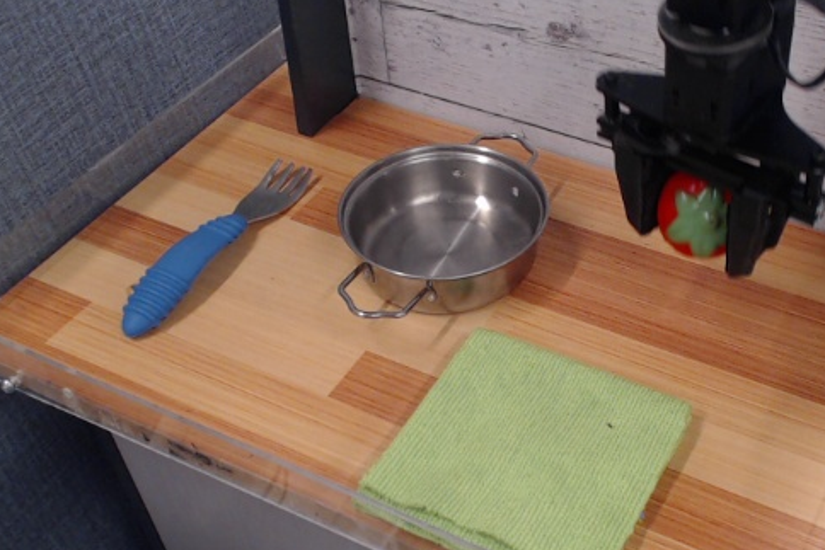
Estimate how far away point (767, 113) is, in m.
0.40
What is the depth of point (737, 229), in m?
0.41
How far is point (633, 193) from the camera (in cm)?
43.4
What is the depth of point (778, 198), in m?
0.39
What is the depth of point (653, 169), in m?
0.43
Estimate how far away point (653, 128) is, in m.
0.42
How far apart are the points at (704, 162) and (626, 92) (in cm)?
4.2
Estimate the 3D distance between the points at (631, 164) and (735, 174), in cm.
4.4
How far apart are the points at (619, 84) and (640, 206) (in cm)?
5.3
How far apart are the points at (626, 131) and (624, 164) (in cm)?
1.4
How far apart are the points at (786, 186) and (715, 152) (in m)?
0.03
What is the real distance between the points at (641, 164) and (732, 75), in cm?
6.5
